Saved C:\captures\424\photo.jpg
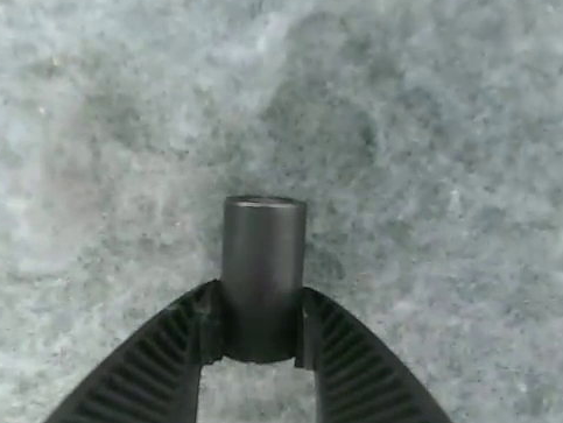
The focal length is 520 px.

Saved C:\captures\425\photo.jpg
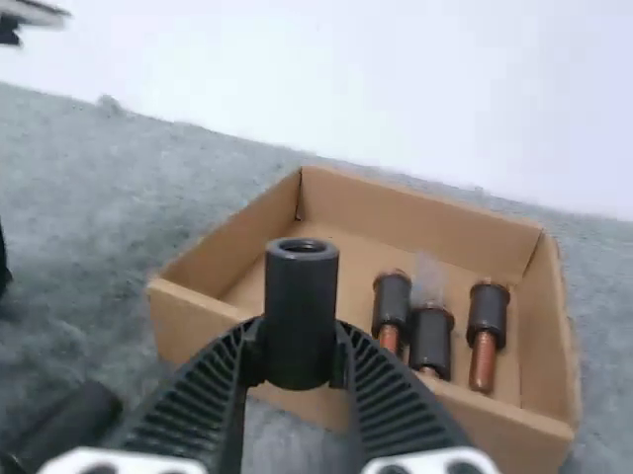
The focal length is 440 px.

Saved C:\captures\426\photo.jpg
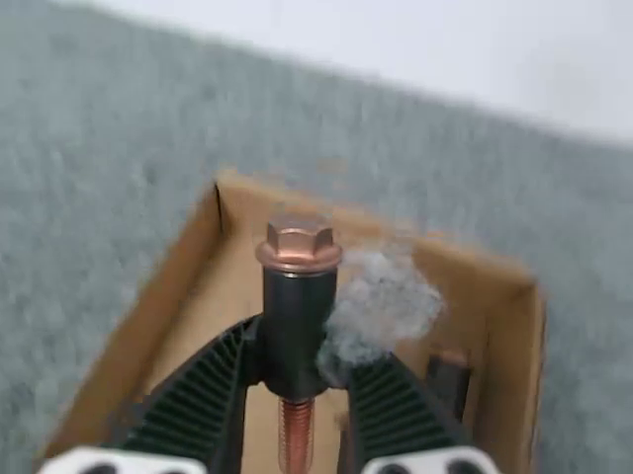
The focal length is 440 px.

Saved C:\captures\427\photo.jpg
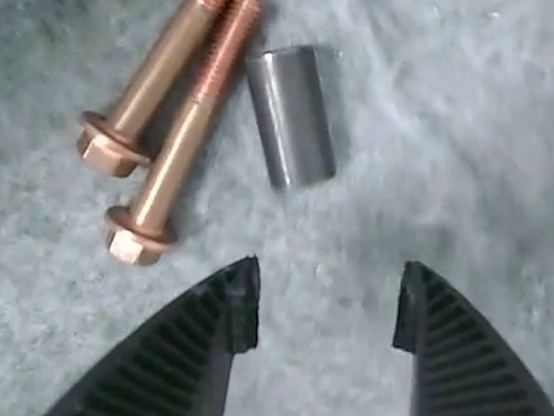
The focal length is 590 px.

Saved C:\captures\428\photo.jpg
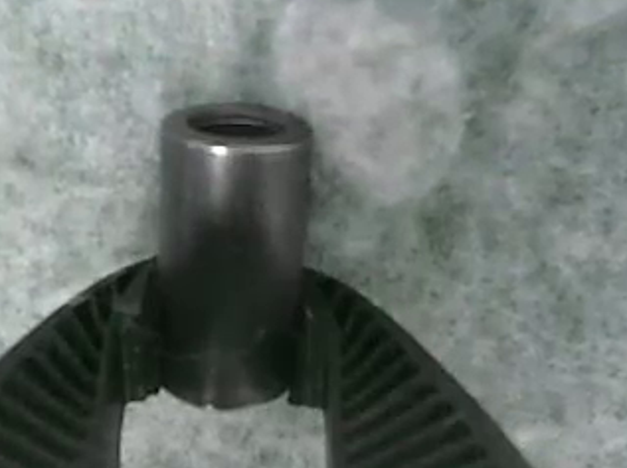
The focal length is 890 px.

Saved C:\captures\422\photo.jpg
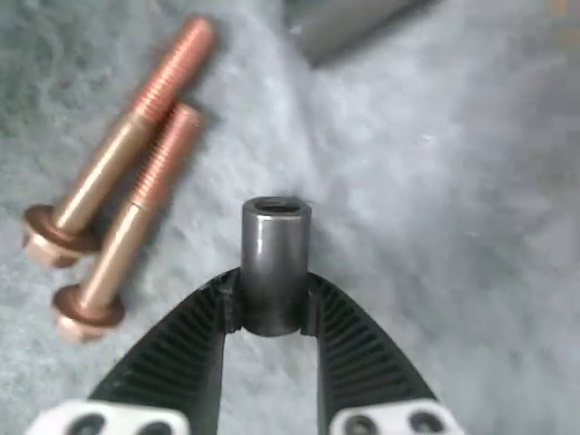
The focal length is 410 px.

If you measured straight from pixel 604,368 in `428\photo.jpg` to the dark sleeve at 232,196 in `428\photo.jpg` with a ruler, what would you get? about 2.5 inches
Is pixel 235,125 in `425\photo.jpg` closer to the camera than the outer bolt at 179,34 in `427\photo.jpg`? no
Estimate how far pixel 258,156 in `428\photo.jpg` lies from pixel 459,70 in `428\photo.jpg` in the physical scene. about 1.4 inches
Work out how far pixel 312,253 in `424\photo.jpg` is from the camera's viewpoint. about 5.2 inches
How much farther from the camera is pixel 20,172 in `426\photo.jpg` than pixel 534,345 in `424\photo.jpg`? 4.9 inches
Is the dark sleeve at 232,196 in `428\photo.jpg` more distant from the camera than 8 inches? no
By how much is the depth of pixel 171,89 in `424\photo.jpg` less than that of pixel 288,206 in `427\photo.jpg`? 1.6 inches
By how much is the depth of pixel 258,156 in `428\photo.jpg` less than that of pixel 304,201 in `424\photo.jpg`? 0.9 inches
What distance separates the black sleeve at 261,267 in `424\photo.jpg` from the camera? about 4.5 inches
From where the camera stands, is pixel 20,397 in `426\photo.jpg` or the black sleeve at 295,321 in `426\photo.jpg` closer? the black sleeve at 295,321 in `426\photo.jpg`
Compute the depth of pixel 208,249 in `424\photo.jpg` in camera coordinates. about 5.2 inches
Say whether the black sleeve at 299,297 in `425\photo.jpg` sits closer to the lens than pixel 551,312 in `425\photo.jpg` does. yes
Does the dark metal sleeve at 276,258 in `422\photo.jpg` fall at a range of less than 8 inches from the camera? yes
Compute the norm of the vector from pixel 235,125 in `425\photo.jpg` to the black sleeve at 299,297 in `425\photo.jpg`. about 15.4 inches
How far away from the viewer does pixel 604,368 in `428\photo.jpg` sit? about 5.4 inches
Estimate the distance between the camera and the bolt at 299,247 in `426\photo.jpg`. about 4.0 inches
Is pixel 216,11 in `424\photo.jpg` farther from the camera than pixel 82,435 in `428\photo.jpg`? yes
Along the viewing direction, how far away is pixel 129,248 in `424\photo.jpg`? about 5.3 inches
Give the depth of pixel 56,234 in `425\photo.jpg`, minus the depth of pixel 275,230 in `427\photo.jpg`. 3.7 inches
